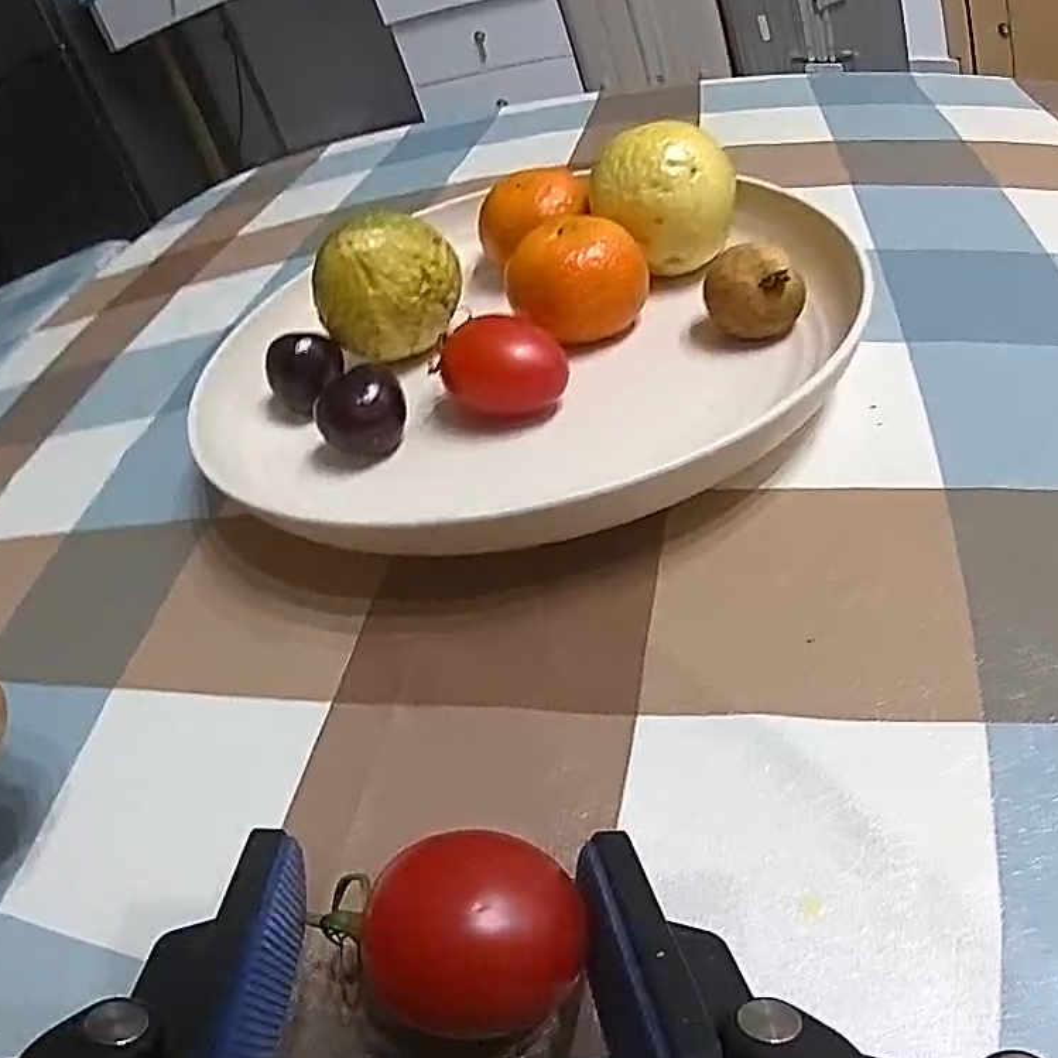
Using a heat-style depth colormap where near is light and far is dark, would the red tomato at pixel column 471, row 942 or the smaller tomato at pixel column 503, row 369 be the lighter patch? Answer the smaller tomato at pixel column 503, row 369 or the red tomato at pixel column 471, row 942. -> the red tomato
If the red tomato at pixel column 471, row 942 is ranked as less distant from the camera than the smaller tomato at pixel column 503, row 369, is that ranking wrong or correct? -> correct
